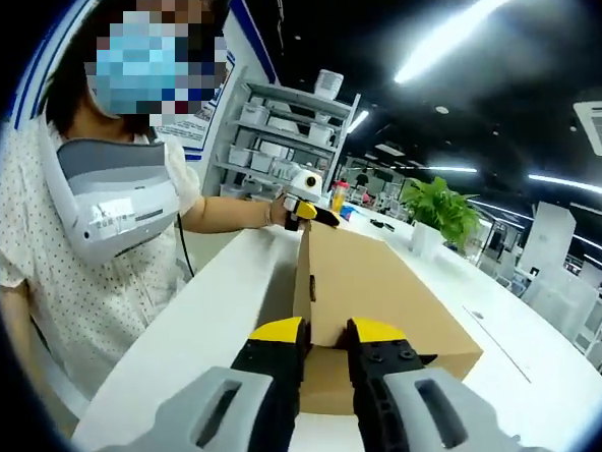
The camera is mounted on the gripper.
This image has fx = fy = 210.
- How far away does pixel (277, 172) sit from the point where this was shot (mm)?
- The estimated depth of pixel (277, 172) from the camera is 2625 millimetres.
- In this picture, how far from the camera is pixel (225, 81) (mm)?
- The distance between the lens and pixel (225, 81) is 1838 millimetres.
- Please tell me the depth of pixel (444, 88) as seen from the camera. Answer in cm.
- The range from the camera to pixel (444, 88) is 190.3 centimetres.
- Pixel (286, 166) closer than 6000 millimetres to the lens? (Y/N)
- Y.
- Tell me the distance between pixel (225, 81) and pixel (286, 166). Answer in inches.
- The distance from pixel (225, 81) to pixel (286, 166) is 50.9 inches.
